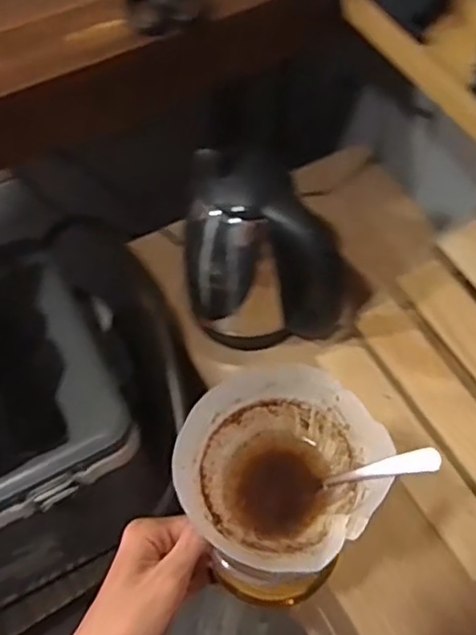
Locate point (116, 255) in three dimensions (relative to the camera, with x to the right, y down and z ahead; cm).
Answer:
(-19.9, -10.4, 109.4)

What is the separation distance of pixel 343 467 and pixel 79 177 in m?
0.733

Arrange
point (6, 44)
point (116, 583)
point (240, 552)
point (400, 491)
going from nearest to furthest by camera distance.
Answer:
point (240, 552)
point (116, 583)
point (6, 44)
point (400, 491)

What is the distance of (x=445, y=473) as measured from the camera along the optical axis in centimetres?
66.8

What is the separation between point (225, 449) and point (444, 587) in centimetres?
38.6

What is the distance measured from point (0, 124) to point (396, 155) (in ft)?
1.689

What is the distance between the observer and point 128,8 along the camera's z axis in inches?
23.55

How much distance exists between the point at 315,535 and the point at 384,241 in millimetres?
547

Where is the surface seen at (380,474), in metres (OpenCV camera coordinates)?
(0.082, 0.089, 0.354)

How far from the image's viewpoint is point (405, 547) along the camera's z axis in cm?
65.3

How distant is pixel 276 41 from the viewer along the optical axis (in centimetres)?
100.8

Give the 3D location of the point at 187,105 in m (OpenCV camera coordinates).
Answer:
(-0.077, -0.341, 1.029)

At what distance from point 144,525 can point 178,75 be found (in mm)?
749

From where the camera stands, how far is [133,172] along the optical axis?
104.1cm

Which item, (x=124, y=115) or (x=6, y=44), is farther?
(x=124, y=115)

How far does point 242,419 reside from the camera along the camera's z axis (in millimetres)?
397

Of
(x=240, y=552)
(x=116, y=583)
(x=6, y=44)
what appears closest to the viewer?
(x=240, y=552)

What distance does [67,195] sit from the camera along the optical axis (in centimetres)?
98.7

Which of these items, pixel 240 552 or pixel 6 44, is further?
pixel 6 44

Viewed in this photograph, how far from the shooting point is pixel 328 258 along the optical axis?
2.043ft

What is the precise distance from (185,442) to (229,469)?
4.3 centimetres

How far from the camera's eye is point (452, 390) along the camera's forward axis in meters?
0.682
